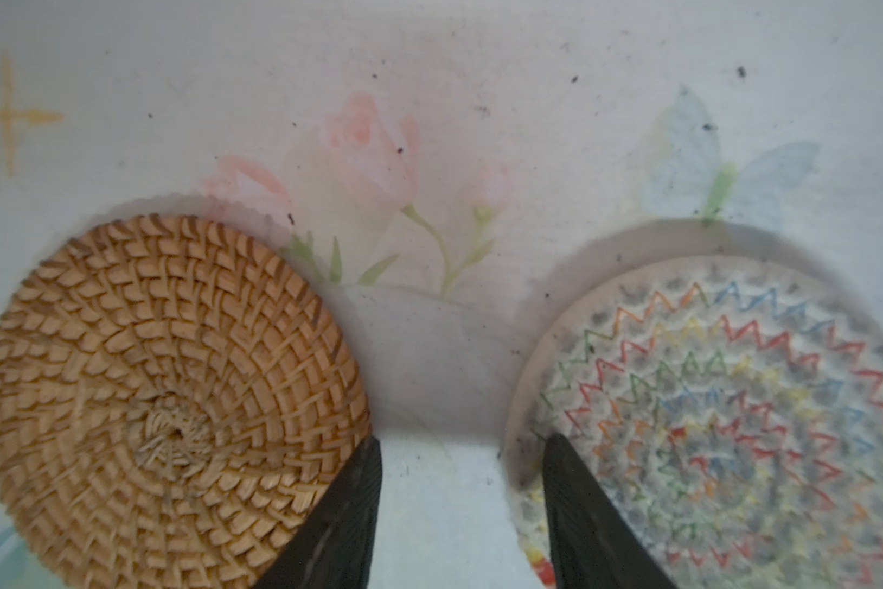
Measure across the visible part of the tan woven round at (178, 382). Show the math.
Physical size ≈ 10.9 cm
Opposite edges: (40, 561), (278, 254)
Size in pixels = √((278 - 40)² + (561 - 254)²) = 388 px
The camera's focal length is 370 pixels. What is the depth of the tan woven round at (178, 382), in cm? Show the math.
Depth = focal length × physical size / size in pixels = 370 × 10.9 / 388 = 10.4 cm
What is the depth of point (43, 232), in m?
0.103
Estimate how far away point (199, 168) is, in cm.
10.0
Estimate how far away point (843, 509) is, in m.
0.098
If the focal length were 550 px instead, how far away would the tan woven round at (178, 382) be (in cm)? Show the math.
Depth = focal length × physical size / size in pixels = 550 × 10.9 / 388 = 15.5 cm
